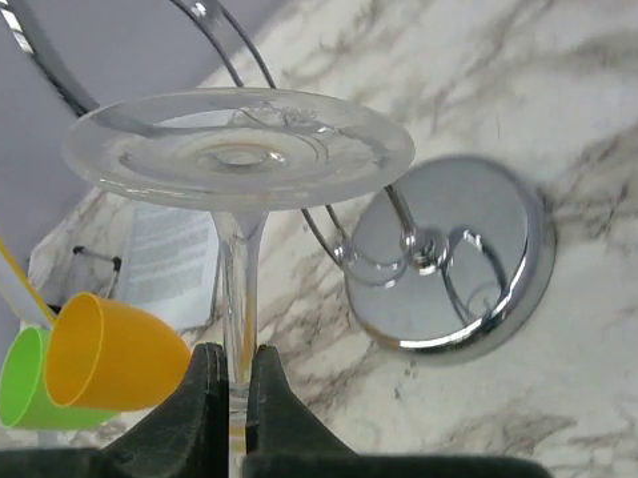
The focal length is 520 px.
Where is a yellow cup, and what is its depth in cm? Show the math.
Pixel: (113, 357)
Opposite edges: (101, 409), (132, 308)
Apparent size = √((132 - 101)² + (409 - 308)²) = 106 px
Physical size ≈ 7.2 cm
Distance = focal length × physical size / apparent size = 520 × 7.2 / 106 = 35.3 cm
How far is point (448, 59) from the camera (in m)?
0.412
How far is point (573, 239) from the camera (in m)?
0.308
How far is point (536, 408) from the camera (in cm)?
29.7
